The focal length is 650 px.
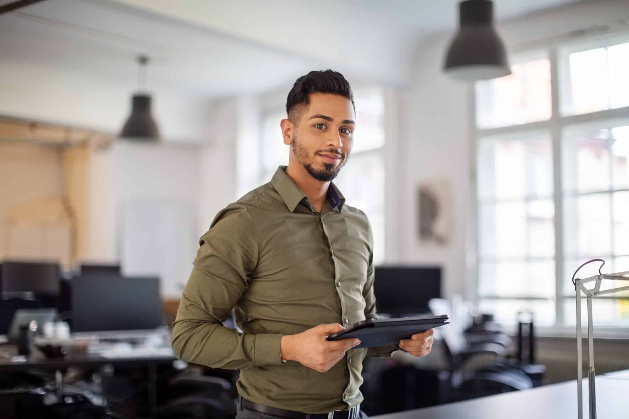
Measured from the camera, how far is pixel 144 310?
432 centimetres

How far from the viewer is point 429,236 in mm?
6867

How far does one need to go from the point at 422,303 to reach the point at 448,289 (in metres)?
1.19

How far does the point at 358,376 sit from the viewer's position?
1741mm

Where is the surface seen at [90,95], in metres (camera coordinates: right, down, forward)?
(-2.86, -1.45, 8.27)

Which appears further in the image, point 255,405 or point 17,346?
point 17,346

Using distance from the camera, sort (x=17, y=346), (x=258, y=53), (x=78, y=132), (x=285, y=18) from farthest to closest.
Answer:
(x=78, y=132) > (x=258, y=53) > (x=285, y=18) > (x=17, y=346)

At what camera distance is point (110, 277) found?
13.7 feet

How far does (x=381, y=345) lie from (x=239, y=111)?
790 centimetres

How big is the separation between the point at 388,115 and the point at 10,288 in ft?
13.9

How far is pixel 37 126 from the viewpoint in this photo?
8.30 metres

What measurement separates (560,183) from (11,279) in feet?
15.9

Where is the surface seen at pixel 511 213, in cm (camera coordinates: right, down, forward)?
(193, 4, 636)

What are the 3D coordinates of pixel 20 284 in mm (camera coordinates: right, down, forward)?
(-2469, 625, 5441)

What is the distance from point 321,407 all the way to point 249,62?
6.62 meters

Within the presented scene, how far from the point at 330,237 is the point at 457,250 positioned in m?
5.09

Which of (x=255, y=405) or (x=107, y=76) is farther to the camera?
(x=107, y=76)

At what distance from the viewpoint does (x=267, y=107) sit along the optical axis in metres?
9.29

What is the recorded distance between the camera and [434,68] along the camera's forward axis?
6977mm

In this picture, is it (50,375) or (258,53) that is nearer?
(50,375)

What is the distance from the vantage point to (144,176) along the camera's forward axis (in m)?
9.98

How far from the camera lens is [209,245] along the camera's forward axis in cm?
160

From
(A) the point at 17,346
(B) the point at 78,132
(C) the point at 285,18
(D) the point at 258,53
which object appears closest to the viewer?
(A) the point at 17,346
